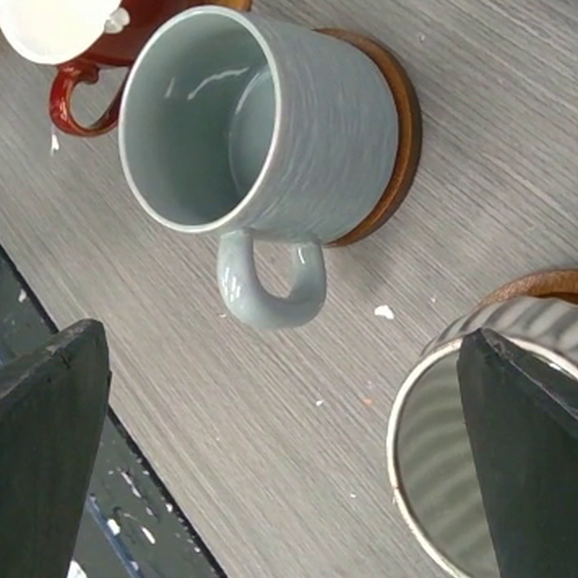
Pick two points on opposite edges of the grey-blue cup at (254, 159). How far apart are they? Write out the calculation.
True span ≈ 12.0 cm
Edges: (125, 90), (363, 219)
Span in the image = √((363 - 125)² + (219 - 90)²) = 271 px
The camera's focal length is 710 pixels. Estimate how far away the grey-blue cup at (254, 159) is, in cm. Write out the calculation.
Depth = focal length × true span / span in the image = 710 × 12.0 / 271 = 31.4 cm
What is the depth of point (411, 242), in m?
0.335
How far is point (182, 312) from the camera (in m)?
0.426
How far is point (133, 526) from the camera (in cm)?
45.7
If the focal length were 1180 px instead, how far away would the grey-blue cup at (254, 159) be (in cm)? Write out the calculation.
Depth = focal length × true span / span in the image = 1180 × 12.0 / 271 = 52.3 cm
